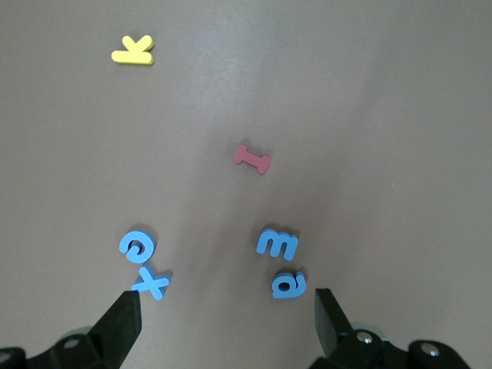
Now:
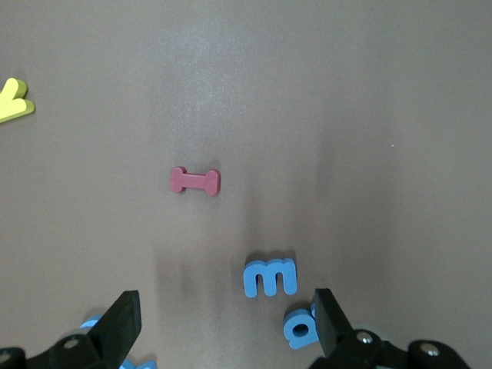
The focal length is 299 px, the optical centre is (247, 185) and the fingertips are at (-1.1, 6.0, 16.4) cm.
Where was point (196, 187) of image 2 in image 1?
[251, 164]
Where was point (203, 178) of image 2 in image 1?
[258, 159]
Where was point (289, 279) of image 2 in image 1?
[290, 249]
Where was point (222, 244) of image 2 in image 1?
[252, 209]
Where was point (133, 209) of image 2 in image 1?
[198, 163]
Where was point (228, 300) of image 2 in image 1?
[241, 250]
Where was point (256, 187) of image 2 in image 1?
[291, 178]
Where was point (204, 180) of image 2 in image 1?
[259, 161]
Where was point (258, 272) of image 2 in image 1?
[271, 237]
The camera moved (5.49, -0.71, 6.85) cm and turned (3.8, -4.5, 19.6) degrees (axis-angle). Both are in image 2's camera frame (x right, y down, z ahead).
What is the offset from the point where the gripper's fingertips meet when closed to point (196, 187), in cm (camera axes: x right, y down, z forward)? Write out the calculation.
Match in image 1: (251, 164)
Lens distortion: small
With the camera's turn undone = (251, 164) rotated by (-3.8, 4.5, -19.6) degrees = (270, 179)
Parallax in x = 270 - 196 = 74 px
Pixels from centre = 270 - 247 = 23 px
Depth = (focal length * move right - pixels from centre * move ahead) / parallax = (299 * 5.49 - 23 * 6.85) / 74 = (1641.51 - 157.55) / 74 = 1483.96 / 74 = 20.1 cm
Right of the camera = (x - centre x) * depth / focal length = (196 - 247) * 20.1 / 299 = -3.4 cm
Down from the camera = (y - centre y) * depth / focal length = (187 - 185) * 20.1 / 299 = 0.1 cm
From the fingertips = (right, down, depth) - fingertips = (-3.4, 0.1, 20.1) - (-1.1, 6.0, 16.4) = (-2.3, -5.9, 3.7) cm
Would closing now pinch that exact spot? no
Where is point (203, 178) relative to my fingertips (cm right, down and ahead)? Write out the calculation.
Match in image 1: (258, 159)
Lens distortion: small
With the camera's turn undone = (258, 159) rotated by (-3.8, 4.5, -19.6) degrees = (275, 172)
Parallax in x = 275 - 203 = 72 px
Pixels from centre = 275 - 247 = 28 px
Depth = (focal length * move right - pixels from centre * move ahead) / parallax = (299 * 5.49 - 28 * 6.85) / 72 = (1641.51 - 191.8) / 72 = 1449.71 / 72 = 20.1 cm
Right of the camera = (x - centre x) * depth / focal length = (203 - 247) * 20.1 / 299 = -3.0 cm
Down from the camera = (y - centre y) * depth / focal length = (178 - 185) * 20.1 / 299 = -0.5 cm
From the fingertips = (right, down, depth) - fingertips = (-3.0, -0.5, 20.1) - (-1.1, 6.0, 16.4) = (-1.9, -6.5, 3.7) cm
Would closing now pinch that exact spot? no
